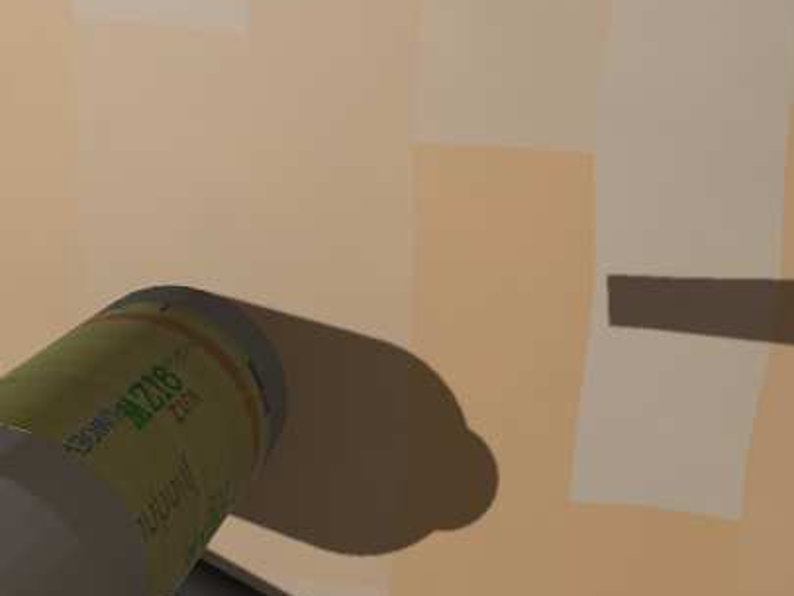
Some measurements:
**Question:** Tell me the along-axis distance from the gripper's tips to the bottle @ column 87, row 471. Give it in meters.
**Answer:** about 0.076 meters

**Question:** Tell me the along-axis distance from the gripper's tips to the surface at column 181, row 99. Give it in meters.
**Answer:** about 0.160 meters

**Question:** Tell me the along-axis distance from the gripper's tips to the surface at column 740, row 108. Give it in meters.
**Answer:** about 0.142 meters

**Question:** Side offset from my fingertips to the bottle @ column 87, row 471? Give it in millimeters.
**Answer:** left by 61 millimeters

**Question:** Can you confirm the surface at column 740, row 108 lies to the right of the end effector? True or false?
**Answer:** true

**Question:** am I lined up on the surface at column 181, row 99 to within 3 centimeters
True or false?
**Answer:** false

